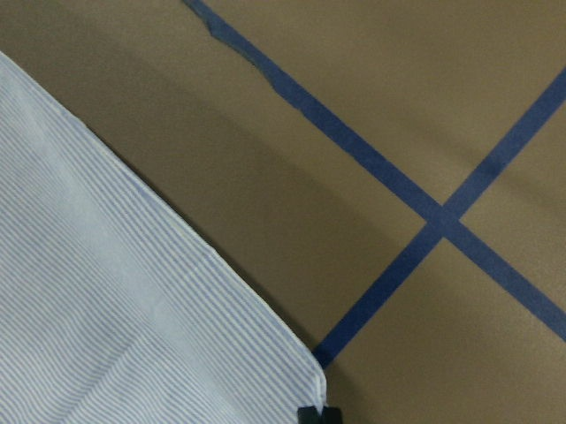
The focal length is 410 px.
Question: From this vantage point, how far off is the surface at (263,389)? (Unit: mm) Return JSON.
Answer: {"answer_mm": 178}

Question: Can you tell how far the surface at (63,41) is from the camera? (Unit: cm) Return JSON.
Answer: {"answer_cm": 20.4}

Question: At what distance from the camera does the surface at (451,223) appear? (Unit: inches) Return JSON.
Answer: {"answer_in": 7.6}

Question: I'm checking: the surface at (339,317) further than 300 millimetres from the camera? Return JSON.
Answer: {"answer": false}

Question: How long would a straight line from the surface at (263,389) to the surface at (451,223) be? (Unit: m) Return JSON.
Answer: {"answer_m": 0.114}

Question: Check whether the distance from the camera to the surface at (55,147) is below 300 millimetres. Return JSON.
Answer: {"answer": true}

